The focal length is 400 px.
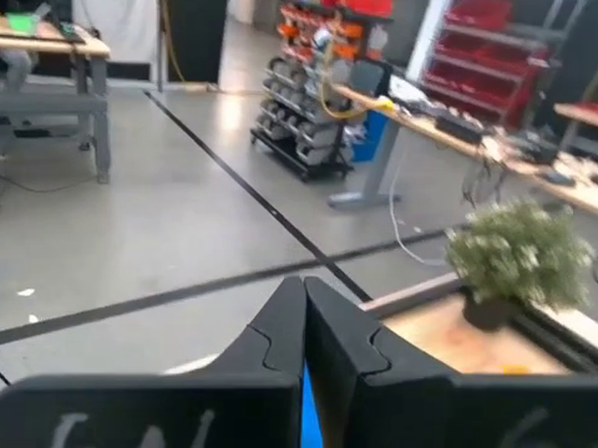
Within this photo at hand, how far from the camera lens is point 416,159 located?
14.174ft

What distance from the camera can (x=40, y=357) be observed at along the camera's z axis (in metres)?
1.388

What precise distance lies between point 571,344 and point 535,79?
4.630m

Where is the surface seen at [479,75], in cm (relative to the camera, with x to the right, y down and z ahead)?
(209.0, -173.8, 487.8)

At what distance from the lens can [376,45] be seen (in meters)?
2.959

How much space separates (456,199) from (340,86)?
5.073 ft

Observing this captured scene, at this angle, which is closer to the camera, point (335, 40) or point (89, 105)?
point (89, 105)

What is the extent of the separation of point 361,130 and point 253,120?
4.346 feet

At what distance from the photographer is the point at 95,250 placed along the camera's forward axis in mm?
1969

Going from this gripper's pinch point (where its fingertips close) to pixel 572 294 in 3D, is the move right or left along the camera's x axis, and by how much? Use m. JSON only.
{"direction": "right", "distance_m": 0.386}

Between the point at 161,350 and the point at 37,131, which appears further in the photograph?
the point at 37,131

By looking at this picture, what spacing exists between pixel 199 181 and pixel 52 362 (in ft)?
5.713

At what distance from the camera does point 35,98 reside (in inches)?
86.04

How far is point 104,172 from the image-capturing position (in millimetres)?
2568

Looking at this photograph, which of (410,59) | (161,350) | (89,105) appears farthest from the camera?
(410,59)

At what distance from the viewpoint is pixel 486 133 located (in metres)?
2.227

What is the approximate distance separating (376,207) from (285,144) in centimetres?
96.7

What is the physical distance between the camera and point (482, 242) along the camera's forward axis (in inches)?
24.30

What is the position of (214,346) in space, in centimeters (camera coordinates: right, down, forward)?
(-34.6, 50.2, 162.0)

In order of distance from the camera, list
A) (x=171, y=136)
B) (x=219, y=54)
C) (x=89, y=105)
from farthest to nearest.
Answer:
1. (x=219, y=54)
2. (x=171, y=136)
3. (x=89, y=105)

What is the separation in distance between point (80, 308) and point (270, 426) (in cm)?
188.0

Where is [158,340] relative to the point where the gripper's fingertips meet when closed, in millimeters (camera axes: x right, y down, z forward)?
(-568, 450, 1470)

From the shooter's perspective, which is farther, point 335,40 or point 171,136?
point 171,136

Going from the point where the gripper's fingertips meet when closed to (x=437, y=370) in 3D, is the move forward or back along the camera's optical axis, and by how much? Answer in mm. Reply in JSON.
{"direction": "back", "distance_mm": 49}

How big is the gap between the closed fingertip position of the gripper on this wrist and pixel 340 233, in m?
2.595

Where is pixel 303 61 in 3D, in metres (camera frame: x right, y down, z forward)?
(0.027, -1.245, 3.107)

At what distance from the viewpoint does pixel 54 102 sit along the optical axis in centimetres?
223.2
